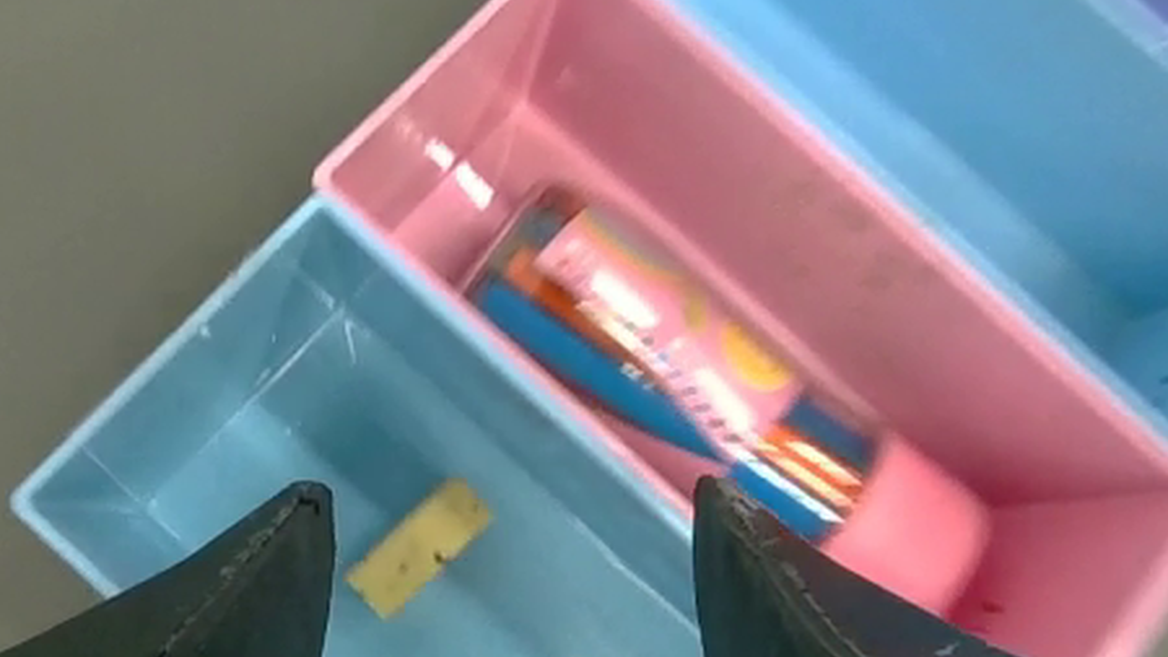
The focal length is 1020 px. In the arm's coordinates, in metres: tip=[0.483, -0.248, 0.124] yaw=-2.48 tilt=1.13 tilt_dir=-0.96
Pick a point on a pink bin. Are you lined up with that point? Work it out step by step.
Pink bin: pixel (577, 81)
Spot straight below the gripper: (470, 558)
Offset right in the picture ≈ 0.021 m
Offset up in the picture ≈ 0.107 m
Picture right, in the arm's axes = (cos(yaw), sin(yaw)) = (cos(-2.48), sin(-2.48)) = (-0.789, -0.614)
Picture up, in the arm's axes = (-sin(yaw), cos(yaw)) = (0.614, -0.789)
Move = offset right × picture right + offset up × picture up = 0.021 × (-0.789, -0.614) + 0.107 × (0.614, -0.789) = (0.049, -0.097) m
Target = tip + move = (0.483, -0.248) + (0.049, -0.097) = (0.532, -0.345) m
Length of the move = √(0.049² + (-0.097)²) = 0.109 m
Lined up (within 0.02 m)? 0.109 ≥ 0.02, so no
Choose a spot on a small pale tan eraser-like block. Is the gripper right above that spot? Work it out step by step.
Small pale tan eraser-like block: pixel (450, 518)
Spot straight below the gripper: (470, 558)
Offset right in the picture ≈ -0.006 m
Offset up in the picture ≈ 0.006 m
Picture right, in the arm's axes = (cos(yaw), sin(yaw)) = (cos(-2.48), sin(-2.48)) = (-0.789, -0.614)
Picture up, in the arm's axes = (-sin(yaw), cos(yaw)) = (0.614, -0.789)
Move = offset right × picture right + offset up × picture up = -0.006 × (-0.789, -0.614) + 0.006 × (0.614, -0.789) = (0.008, -0.001) m
Target = tip + move = (0.483, -0.248) + (0.008, -0.001) = (0.491, -0.249) m
Length of the move = √(0.008² + (-0.001)²) = 0.008 m
Lined up (within 0.02 m)? 0.008 < 0.02, so yes
